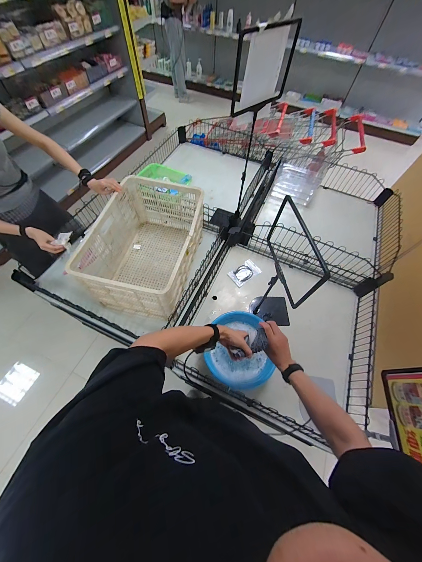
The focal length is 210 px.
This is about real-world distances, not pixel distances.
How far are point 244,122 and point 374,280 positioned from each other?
4.747ft

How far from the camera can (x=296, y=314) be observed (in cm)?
105.3

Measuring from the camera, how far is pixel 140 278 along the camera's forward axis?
1127 mm

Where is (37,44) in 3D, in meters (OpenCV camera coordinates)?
(-1.427, -1.939, 1.707)

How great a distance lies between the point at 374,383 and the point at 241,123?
6.039 ft

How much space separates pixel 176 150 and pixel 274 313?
1.625 m

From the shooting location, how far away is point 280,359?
0.635 meters

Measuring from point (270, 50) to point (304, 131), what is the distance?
1.300m

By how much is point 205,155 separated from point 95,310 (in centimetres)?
162.1

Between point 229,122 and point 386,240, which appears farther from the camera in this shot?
point 229,122

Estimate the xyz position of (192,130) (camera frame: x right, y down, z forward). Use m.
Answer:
(-0.164, -1.309, 1.803)

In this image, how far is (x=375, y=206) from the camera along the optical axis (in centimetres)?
154.1

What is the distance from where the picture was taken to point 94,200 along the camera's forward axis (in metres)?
1.262

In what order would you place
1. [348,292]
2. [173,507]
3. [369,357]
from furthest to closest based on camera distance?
1. [348,292]
2. [369,357]
3. [173,507]

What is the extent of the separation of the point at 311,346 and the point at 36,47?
9.947 ft

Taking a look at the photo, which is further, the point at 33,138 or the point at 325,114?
the point at 325,114

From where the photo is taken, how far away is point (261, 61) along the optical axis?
0.713 metres

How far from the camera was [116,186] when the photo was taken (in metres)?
1.006

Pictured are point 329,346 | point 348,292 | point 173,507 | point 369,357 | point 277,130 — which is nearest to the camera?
point 173,507

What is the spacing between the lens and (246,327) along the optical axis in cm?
96.4

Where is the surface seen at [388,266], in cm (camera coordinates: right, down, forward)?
(92.6, -7.6, 108.7)

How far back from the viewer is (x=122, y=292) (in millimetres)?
853
